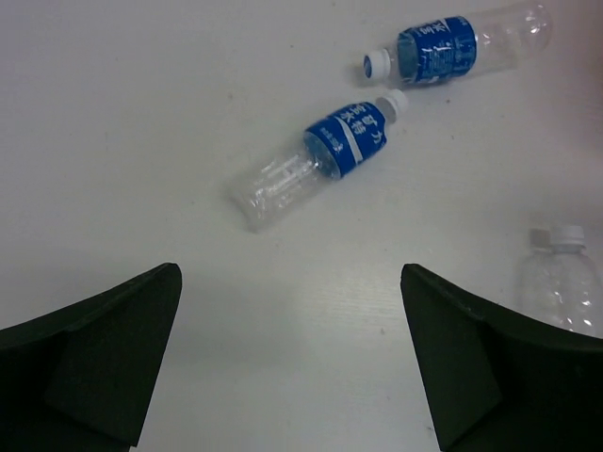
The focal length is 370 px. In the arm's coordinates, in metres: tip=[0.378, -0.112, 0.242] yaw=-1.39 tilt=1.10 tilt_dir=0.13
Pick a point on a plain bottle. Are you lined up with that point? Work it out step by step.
Plain bottle: pixel (560, 282)
Going straight down, the gripper lands at: (279, 295)
Gap right in the image ≈ 0.317 m
Gap up in the image ≈ 0.011 m
Image right, in the arm's axes = (cos(yaw), sin(yaw)) = (cos(-1.39), sin(-1.39)) = (0.180, -0.984)
Image up, in the arm's axes = (-sin(yaw), cos(yaw)) = (0.984, 0.180)
Move = gap right × image right + gap up × image up = 0.317 × (0.180, -0.984) + 0.011 × (0.984, 0.180) = (0.068, -0.310) m
New position = tip + move = (0.378, -0.112) + (0.068, -0.310) = (0.446, -0.422) m
Length of the move = √(0.068² + (-0.310)²) = 0.317 m
Lined up (within 0.02 m)? 0.317 ≥ 0.02, so no
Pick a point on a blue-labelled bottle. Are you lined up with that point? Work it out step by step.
Blue-labelled bottle: pixel (440, 51)
Going straight down, the gripper lands at: (279, 295)
Gap right in the image ≈ 0.171 m
Gap up in the image ≈ 0.256 m
Image right, in the arm's axes = (cos(yaw), sin(yaw)) = (cos(-1.39), sin(-1.39)) = (0.180, -0.984)
Image up, in the arm's axes = (-sin(yaw), cos(yaw)) = (0.984, 0.180)
Move = gap right × image right + gap up × image up = 0.171 × (0.180, -0.984) + 0.256 × (0.984, 0.180) = (0.283, -0.122) m
New position = tip + move = (0.378, -0.112) + (0.283, -0.122) = (0.661, -0.234) m
Length of the move = √(0.283² + (-0.122)²) = 0.308 m
Lined up (within 0.02 m)? 0.308 ≥ 0.02, so no
